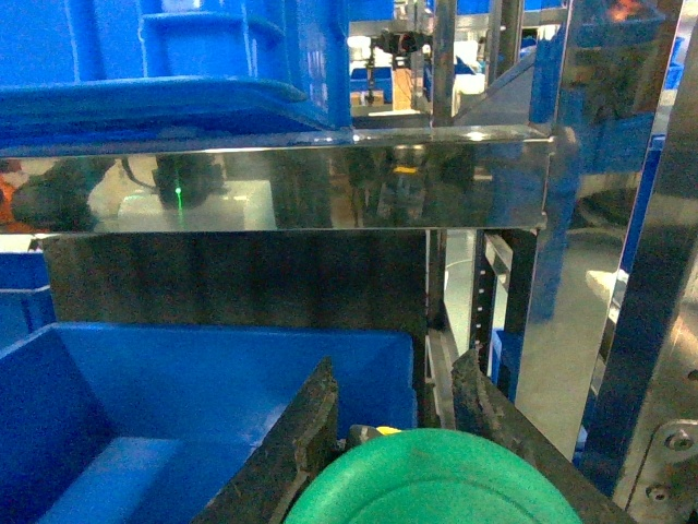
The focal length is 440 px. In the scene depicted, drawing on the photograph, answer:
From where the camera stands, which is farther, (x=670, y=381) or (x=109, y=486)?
(x=109, y=486)

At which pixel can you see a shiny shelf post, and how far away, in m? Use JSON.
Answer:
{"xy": [644, 273], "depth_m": 0.210}

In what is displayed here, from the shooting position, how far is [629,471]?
263mm

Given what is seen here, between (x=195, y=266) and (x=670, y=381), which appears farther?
(x=195, y=266)

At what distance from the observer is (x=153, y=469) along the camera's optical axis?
1.772ft

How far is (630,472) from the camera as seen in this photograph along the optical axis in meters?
0.263

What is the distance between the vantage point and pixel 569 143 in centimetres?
18.1

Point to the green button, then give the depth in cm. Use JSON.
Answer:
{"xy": [433, 481], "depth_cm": 6.3}

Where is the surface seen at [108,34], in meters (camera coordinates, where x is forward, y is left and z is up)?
(0.159, 0.089, 0.087)

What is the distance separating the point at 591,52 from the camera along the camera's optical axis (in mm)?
164

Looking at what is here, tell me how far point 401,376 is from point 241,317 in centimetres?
21.6

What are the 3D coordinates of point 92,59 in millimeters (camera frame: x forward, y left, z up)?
(159, 95, 78)

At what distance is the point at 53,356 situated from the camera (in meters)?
0.550

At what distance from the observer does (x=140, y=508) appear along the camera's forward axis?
0.491 metres

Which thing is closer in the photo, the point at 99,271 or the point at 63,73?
the point at 63,73

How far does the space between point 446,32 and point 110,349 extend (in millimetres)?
784

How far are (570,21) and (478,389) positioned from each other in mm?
151

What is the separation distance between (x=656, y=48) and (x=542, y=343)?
139mm

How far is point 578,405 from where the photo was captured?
0.254 meters
